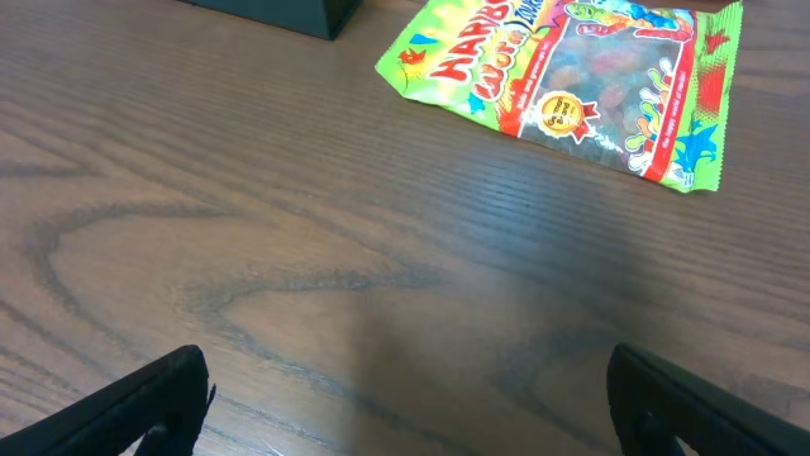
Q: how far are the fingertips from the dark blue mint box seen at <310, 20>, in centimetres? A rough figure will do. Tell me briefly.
Approximately 24cm.
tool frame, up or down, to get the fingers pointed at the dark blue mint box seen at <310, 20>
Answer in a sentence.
Move up.
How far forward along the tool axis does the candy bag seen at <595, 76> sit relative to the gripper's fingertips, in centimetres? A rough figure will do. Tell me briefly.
17cm more.
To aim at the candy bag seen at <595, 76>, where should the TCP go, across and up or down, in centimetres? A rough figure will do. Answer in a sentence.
I'd say 11cm to the right and 5cm up.
